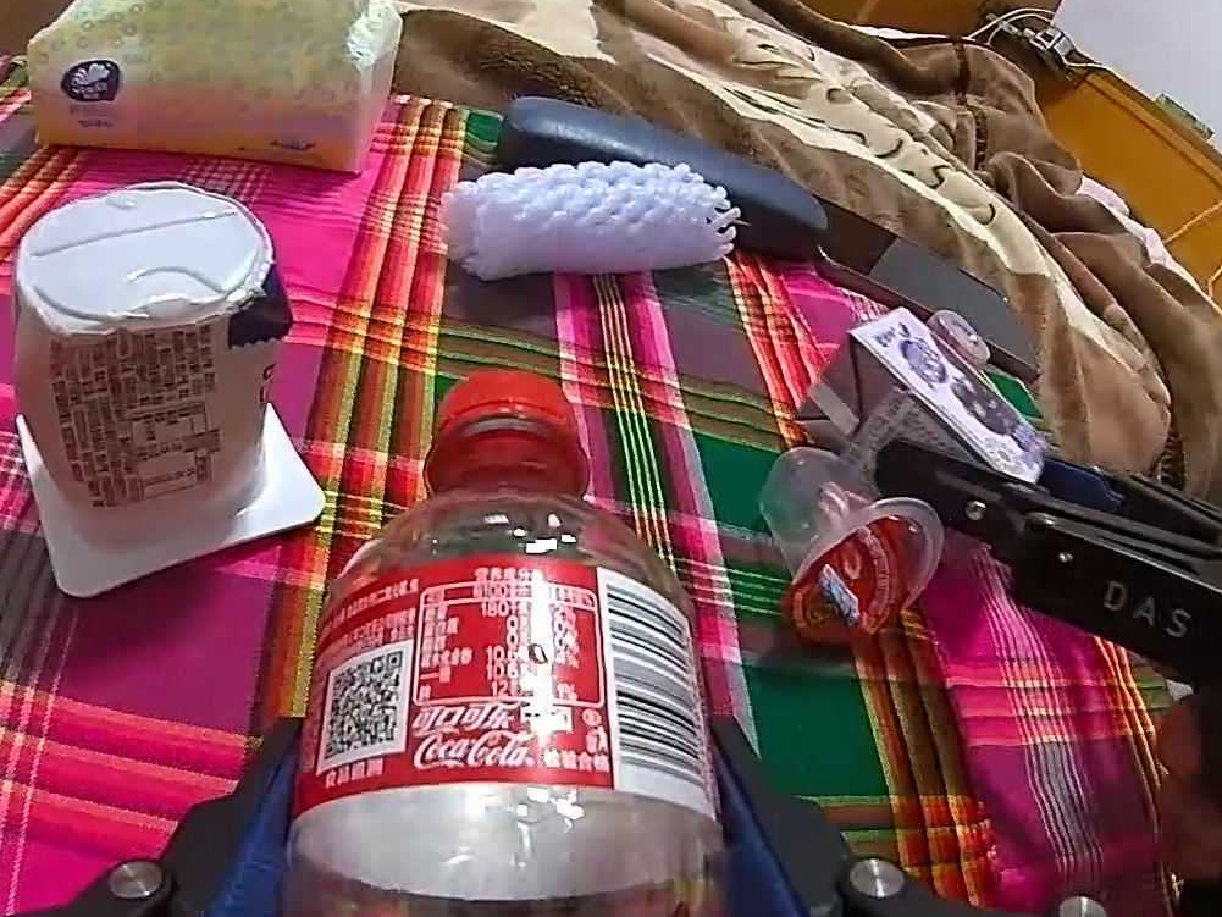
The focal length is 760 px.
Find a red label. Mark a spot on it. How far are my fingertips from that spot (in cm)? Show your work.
Where the fingertips would meet: at (509, 733), depth ~ 13.1 cm
Red label: at (541, 669), depth ~ 8.9 cm
Ahead = object depth - fingertip depth = 8.9 - 13.1 = -4.2 cm
Right of the fingertips ~ 0.4 cm
Down from the fingertips ~ -1.9 cm
Straight-line distance = sqrt(ahead**2 + right**2 + down**2) = sqrt((-4.2)**2 + 0.4**2 + (-1.9)**2) = 4.6 cm
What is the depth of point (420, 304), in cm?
21.3
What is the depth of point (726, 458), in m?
0.209
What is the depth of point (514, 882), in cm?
7.6
